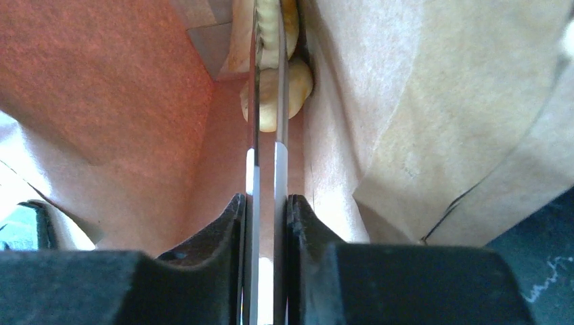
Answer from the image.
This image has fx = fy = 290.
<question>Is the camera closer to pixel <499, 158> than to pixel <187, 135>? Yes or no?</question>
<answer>Yes</answer>
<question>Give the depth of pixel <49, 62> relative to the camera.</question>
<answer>6.3 inches</answer>
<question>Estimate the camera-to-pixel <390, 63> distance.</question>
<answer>4.8 inches</answer>
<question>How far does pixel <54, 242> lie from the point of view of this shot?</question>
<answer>6.5 inches</answer>
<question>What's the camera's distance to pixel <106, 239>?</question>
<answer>7.4 inches</answer>
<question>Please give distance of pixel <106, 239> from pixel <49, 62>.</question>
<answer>4.3 inches</answer>
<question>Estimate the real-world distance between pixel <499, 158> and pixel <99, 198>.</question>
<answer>8.2 inches</answer>
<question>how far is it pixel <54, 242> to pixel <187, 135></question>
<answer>5.7 inches</answer>
